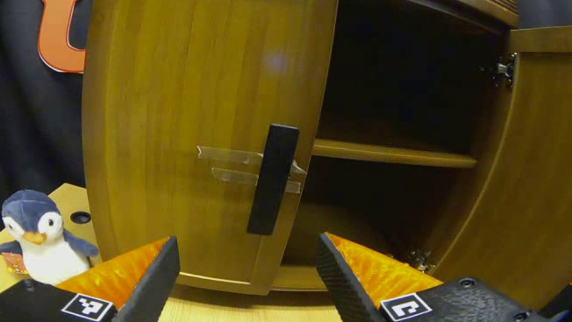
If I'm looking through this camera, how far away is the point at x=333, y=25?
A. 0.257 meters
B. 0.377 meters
A
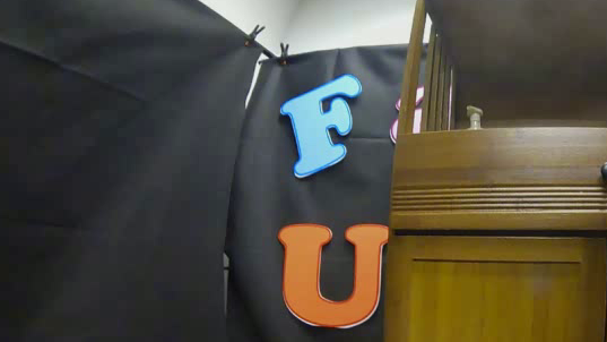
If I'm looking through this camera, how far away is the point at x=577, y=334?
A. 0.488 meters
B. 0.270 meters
B
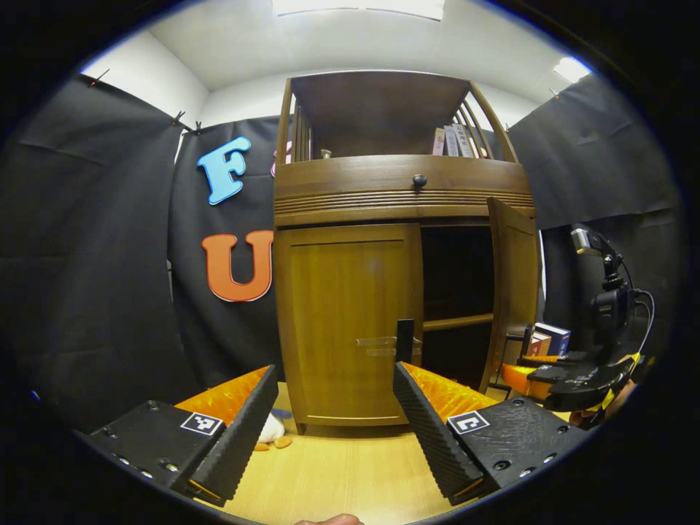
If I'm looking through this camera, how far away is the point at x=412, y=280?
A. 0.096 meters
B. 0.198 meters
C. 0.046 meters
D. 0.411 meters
D
